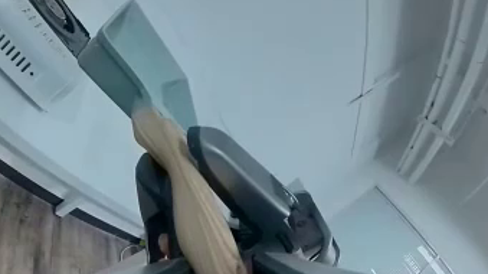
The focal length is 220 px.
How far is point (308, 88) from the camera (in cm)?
131.6
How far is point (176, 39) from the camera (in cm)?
83.1
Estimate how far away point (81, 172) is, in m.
0.345
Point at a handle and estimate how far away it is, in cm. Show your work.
Position in the image: (206, 241)
Opposite edges: (181, 250), (230, 233)
Size in pixels = sqrt((230 - 181)^2 + (250 - 233)^2) = 52 px
Real size: about 2.3 cm
Depth = focal length * real size / size in pixels = 220 * 2.3 / 52 = 9.7 cm
